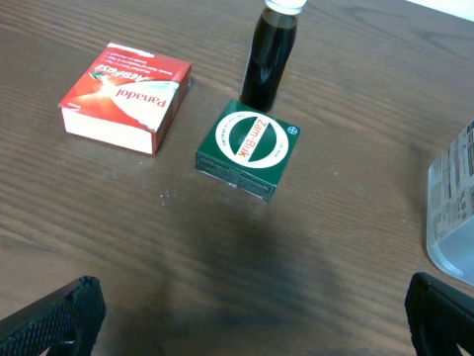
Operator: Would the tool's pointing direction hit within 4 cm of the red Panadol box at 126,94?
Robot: No.
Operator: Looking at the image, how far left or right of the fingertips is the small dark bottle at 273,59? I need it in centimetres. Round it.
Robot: 2 cm right.
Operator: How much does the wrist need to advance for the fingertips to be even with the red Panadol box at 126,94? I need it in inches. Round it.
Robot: About 7 in.
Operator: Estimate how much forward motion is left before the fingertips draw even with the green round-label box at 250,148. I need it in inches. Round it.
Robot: About 6 in.
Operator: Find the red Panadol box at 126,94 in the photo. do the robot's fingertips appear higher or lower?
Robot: Lower.
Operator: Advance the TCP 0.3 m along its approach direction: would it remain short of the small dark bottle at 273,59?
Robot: No.
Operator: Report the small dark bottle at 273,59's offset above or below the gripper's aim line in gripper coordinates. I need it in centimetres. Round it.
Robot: 5 cm up.
